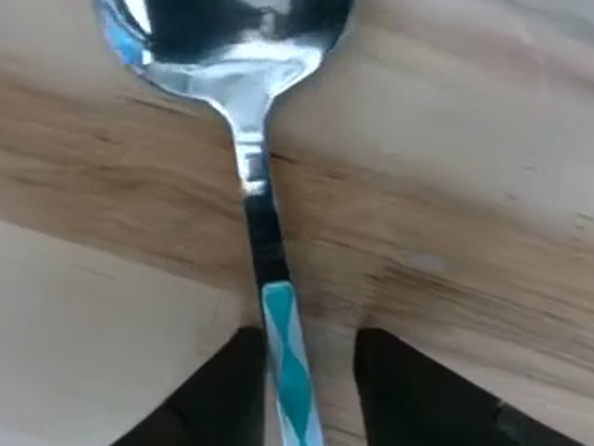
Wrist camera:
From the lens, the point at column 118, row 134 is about 91 mm away.
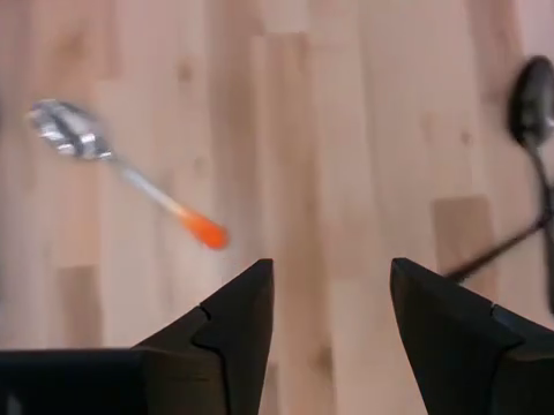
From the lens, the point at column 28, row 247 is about 299 mm away.
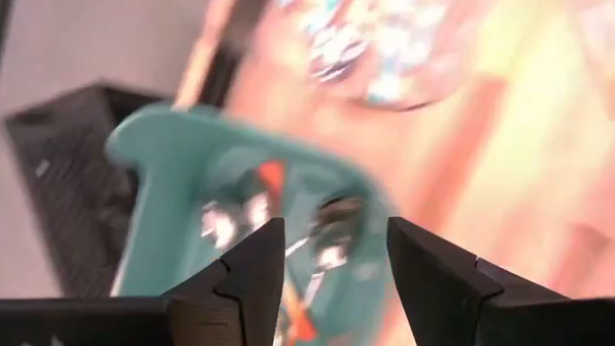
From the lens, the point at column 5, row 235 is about 1370 mm away.
